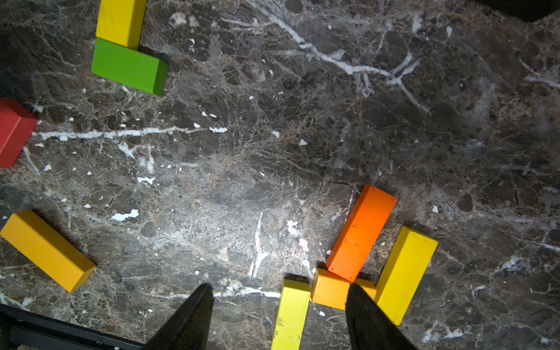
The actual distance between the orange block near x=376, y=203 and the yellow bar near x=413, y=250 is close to 5.8 cm.
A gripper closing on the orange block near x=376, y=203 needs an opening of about 3.2 cm.
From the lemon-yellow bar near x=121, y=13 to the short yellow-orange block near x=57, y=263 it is 24.0 cm.
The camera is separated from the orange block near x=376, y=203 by 18.7 cm.
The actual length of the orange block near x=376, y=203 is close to 8.8 cm.
